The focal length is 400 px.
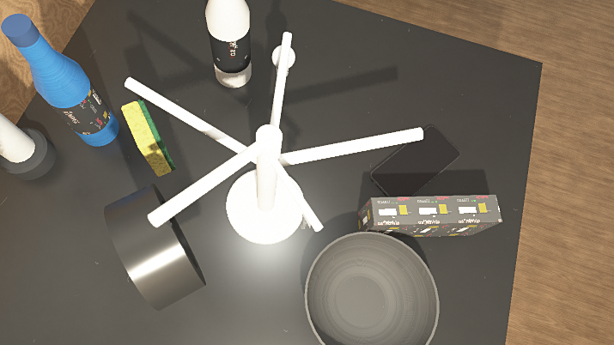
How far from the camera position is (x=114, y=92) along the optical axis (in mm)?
641

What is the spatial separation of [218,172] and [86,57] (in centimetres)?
47.6

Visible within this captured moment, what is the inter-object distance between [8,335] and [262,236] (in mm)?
359

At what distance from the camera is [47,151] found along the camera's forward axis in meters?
0.562

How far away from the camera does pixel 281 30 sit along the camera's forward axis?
72.1 cm

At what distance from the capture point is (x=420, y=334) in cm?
51.6

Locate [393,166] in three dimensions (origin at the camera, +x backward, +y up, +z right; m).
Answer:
(-0.638, 0.009, 0.134)

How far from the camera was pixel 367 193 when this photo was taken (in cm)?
62.5

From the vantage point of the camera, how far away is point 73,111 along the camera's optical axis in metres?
0.509

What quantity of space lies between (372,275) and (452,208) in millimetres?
142

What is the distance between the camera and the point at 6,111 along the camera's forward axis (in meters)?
0.725

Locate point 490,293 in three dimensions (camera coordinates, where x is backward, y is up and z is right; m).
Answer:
(-0.589, -0.174, 0.261)

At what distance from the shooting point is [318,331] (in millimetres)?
500

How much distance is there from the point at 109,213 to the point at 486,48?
69.1cm
